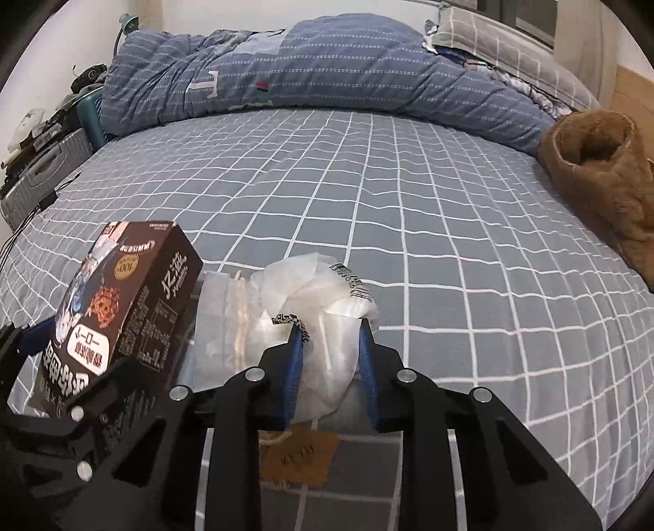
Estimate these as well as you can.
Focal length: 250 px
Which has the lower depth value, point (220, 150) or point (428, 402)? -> point (428, 402)
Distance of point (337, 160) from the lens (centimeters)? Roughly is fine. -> roughly 35 centimetres
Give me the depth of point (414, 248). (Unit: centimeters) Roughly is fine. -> roughly 22 centimetres
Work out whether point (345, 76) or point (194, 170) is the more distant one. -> point (345, 76)
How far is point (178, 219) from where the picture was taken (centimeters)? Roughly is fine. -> roughly 25 centimetres
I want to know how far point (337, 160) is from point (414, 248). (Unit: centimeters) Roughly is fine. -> roughly 20 centimetres
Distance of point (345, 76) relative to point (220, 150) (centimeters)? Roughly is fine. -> roughly 33 centimetres
